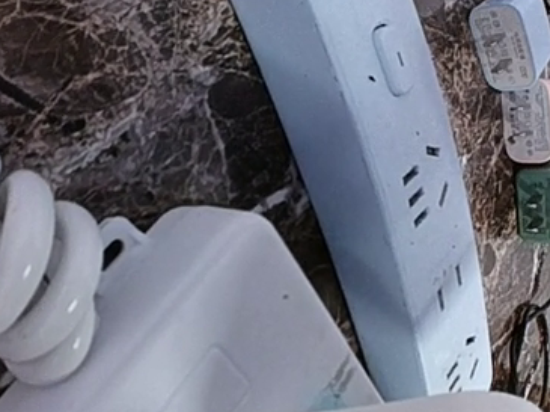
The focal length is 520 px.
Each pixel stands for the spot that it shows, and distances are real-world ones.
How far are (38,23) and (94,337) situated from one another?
6.3 cm

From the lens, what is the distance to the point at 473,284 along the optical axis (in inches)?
6.49

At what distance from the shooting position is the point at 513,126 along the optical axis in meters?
0.244

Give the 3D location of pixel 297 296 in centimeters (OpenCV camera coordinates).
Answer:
(0.5, 1.8, 10.0)

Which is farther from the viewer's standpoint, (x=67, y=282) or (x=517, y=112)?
(x=517, y=112)

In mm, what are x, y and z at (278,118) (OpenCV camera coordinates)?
(1, -24, 139)

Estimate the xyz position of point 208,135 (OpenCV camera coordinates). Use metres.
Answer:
(-0.016, -0.017, 0.123)

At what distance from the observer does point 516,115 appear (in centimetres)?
24.1

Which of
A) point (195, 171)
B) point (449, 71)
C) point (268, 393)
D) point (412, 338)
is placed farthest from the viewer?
point (449, 71)

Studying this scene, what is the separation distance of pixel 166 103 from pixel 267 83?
3.0 centimetres

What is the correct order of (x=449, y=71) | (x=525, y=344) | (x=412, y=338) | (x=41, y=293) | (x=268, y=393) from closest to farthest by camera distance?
(x=41, y=293) → (x=268, y=393) → (x=412, y=338) → (x=449, y=71) → (x=525, y=344)

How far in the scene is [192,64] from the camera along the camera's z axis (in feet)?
0.391

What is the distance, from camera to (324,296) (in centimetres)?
15.4

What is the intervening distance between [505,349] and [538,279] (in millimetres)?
62

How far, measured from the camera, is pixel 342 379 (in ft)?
0.367

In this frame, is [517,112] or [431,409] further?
[517,112]

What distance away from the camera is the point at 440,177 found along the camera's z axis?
0.145m

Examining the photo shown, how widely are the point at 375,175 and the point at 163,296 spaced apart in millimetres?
63

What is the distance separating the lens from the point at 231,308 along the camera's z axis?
8.9 cm

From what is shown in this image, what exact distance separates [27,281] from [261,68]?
0.086 meters

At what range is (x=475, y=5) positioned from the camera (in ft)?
0.747
